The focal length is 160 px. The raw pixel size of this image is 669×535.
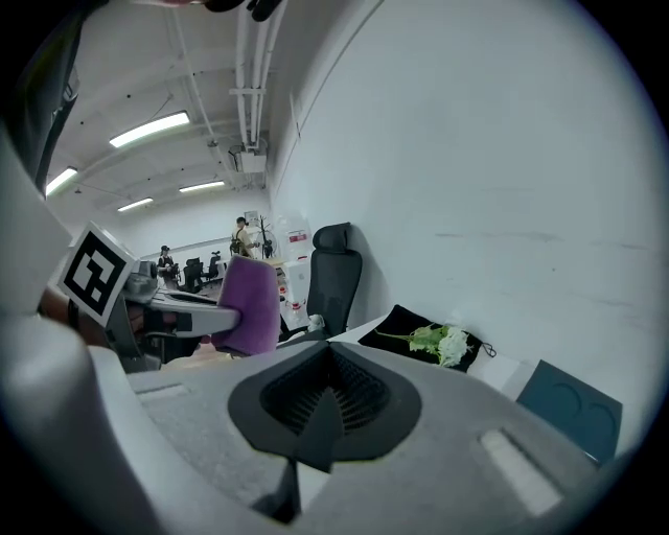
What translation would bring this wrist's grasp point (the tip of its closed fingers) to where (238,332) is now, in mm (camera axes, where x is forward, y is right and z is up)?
(66, -106, -26)

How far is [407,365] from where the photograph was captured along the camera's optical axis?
0.234 feet

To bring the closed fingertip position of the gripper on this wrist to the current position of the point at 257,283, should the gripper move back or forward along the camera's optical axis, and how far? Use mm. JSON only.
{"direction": "forward", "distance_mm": 85}

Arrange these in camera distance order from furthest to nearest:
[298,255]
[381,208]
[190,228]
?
[190,228]
[298,255]
[381,208]

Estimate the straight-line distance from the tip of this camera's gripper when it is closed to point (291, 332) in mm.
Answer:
1074

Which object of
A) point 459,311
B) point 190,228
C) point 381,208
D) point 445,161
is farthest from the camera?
point 190,228

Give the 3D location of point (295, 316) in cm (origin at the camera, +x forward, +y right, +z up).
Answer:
(152.3, -35.0, -46.7)

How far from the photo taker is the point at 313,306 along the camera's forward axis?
112.6 cm

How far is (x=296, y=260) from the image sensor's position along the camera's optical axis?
1.596m

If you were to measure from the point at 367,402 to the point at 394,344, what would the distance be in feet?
1.412

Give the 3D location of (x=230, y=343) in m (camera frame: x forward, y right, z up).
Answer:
(0.165, -0.123, -0.091)

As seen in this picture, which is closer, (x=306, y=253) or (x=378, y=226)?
(x=378, y=226)

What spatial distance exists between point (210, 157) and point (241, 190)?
1590 mm

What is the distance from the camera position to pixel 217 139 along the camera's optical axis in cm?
208.1

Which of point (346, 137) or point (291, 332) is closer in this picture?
point (346, 137)

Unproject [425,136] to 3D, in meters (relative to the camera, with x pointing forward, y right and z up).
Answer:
(0.355, 0.292, 0.407)

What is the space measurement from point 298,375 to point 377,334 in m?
0.485

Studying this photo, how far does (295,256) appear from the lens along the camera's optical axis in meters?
1.594

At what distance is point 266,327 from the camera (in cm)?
19.1

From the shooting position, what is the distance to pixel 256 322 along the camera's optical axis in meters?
0.186

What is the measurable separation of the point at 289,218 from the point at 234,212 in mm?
3655

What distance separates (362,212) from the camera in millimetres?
745

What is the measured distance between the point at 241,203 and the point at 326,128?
436.6 cm

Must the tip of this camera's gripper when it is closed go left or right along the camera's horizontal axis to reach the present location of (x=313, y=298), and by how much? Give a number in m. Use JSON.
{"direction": "left", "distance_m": 0.119}

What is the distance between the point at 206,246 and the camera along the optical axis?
391.8cm

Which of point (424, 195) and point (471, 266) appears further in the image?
point (424, 195)

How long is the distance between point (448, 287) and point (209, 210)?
5.567 metres
